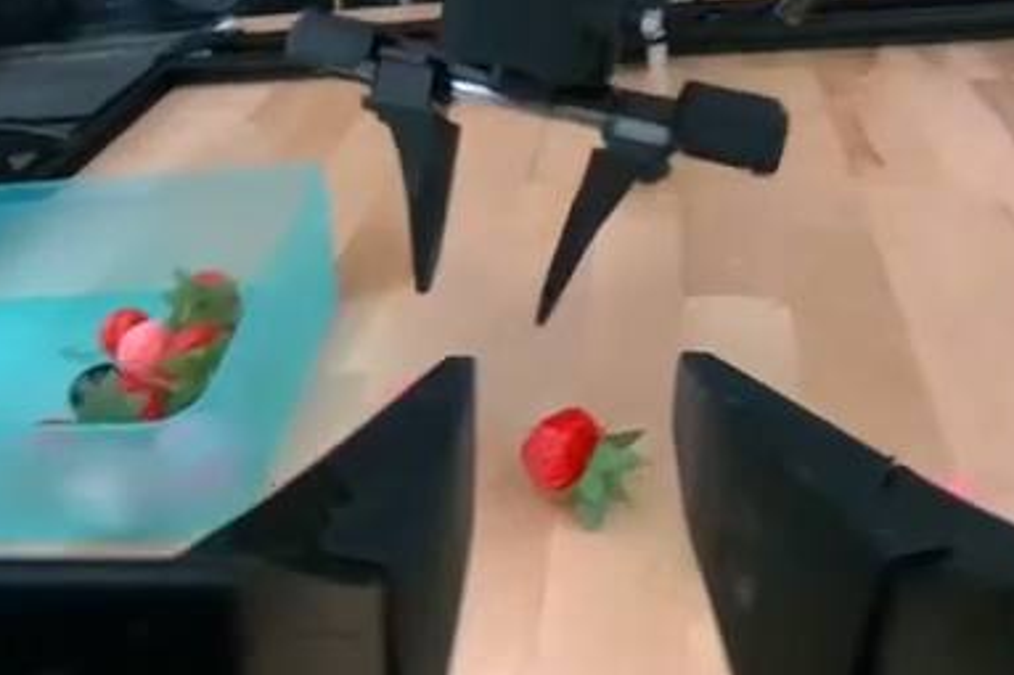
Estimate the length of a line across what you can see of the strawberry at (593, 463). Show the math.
Physical span ≈ 3.8 cm
Edges: (541, 422), (624, 488)
Span in the image = √((624 - 541)² + (488 - 422)²) = 106 px
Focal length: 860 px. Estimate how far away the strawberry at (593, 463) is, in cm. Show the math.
Depth = focal length · physical span / span in the image = 860 · 3.8 / 106 = 30.8 cm
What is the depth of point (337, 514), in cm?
6.6
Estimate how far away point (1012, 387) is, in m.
0.335
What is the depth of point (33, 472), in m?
0.308
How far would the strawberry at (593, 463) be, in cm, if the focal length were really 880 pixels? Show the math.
Depth = focal length · physical span / span in the image = 880 · 3.8 / 106 = 31.5 cm
